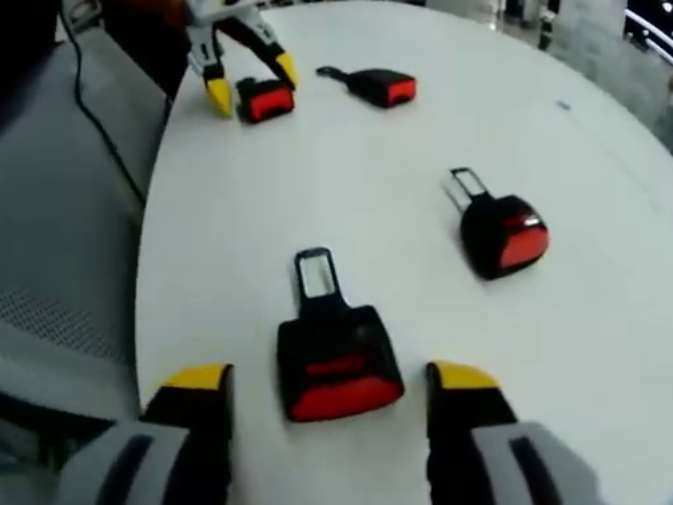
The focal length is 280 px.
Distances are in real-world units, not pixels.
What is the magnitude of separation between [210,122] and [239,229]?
0.584 feet

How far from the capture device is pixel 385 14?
762 millimetres

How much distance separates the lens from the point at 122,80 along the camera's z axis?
23.2cm

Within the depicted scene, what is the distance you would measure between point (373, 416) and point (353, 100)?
0.29 meters

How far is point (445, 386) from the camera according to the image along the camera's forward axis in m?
0.09

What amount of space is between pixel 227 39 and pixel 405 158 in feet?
2.42

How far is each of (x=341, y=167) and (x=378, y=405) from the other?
0.554 feet

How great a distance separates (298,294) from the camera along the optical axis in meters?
0.15

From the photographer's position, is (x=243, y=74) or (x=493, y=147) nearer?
(x=493, y=147)

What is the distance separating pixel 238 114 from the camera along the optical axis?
27.5 cm

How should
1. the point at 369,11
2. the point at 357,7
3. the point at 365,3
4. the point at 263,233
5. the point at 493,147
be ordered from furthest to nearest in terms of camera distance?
the point at 365,3 > the point at 357,7 > the point at 369,11 > the point at 493,147 > the point at 263,233

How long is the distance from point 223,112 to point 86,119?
159mm

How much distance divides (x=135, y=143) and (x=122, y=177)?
0.06 m

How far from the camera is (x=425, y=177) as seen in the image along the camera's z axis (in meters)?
0.20

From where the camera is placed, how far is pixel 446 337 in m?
0.14

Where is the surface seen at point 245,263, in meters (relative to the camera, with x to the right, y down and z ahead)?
(-0.055, 0.007, 0.163)

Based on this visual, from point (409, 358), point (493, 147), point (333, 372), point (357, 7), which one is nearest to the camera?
point (333, 372)

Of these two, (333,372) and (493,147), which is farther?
(493,147)

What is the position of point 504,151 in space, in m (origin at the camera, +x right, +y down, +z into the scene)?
(0.166, -0.096, 0.229)

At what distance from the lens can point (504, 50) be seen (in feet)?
1.75

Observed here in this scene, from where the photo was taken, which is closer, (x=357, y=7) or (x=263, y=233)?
(x=263, y=233)

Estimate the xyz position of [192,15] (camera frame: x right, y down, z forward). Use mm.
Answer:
(-151, -260, 196)

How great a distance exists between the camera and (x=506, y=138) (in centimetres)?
24.4
